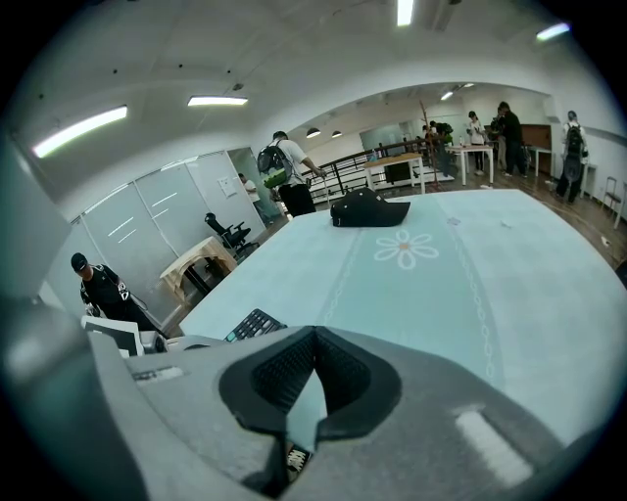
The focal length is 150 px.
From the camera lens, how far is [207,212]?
2483 millimetres

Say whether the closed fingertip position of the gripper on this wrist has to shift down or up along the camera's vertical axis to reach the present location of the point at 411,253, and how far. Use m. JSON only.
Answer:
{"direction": "up", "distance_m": 0.049}

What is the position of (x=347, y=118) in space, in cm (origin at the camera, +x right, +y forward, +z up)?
(116.1, 454.0, 521.2)

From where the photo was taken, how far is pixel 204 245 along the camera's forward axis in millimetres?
1596

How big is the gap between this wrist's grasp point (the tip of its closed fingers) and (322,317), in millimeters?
171

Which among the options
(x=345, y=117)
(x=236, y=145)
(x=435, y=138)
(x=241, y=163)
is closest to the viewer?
(x=435, y=138)

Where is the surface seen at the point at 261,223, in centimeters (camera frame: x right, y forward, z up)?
(-147.8, 368.4, 74.7)

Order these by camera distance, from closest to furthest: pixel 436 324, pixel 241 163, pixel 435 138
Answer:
pixel 436 324
pixel 435 138
pixel 241 163

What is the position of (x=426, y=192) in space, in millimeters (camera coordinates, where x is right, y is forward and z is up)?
(2014, 2252, 1108)

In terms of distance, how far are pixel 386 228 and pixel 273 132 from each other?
418.8cm

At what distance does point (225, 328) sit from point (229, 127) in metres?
4.467

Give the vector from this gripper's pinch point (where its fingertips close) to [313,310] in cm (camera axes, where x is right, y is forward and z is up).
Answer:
(-0.2, 17.6, -6.4)

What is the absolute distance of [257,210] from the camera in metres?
3.722

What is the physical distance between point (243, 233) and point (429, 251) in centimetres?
296.6

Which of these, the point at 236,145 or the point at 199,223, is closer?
the point at 199,223

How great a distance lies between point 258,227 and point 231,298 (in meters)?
3.527

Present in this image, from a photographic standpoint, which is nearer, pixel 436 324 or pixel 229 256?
pixel 436 324

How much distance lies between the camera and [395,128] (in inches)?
211.91

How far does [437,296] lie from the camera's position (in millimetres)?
205

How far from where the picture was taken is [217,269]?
2.303m

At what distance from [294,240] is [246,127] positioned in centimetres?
451.8

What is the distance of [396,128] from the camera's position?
211.21 inches

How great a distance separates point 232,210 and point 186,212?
997mm

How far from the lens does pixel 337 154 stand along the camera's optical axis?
20.281 feet

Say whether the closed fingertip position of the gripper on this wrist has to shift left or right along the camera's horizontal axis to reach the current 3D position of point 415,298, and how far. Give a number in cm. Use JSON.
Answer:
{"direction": "right", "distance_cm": 17.6}

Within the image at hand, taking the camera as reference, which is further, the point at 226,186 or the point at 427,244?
the point at 226,186

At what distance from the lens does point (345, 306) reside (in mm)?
265
